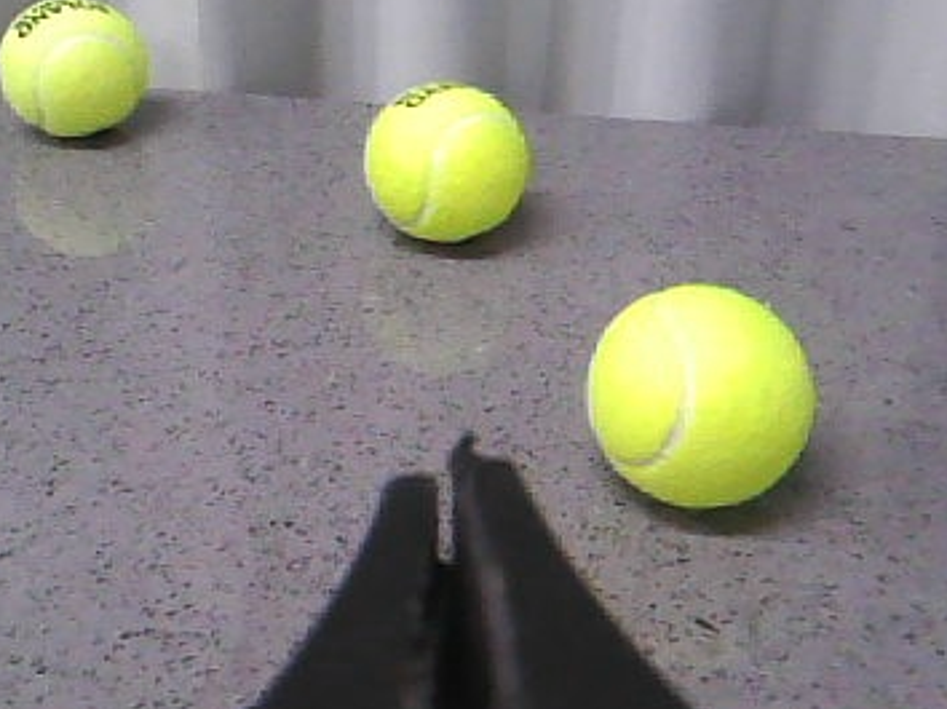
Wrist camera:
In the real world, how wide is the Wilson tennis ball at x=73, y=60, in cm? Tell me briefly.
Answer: The Wilson tennis ball at x=73, y=60 has a width of 7 centimetres.
